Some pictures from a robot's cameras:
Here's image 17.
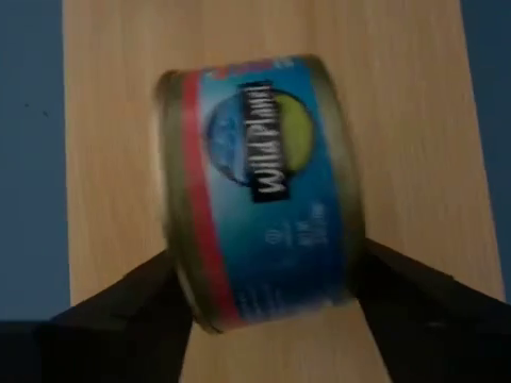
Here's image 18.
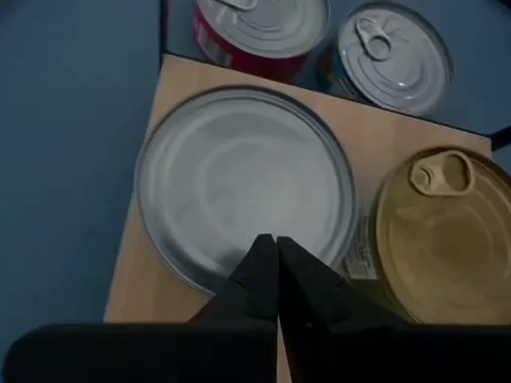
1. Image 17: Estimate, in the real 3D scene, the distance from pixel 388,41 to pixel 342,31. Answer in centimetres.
~2 cm
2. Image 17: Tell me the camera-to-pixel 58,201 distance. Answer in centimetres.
About 23 cm from the camera.
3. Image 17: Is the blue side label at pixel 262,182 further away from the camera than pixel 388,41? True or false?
False.
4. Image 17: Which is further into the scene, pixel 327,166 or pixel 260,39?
That's pixel 260,39.
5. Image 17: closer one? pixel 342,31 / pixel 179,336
It's pixel 179,336.
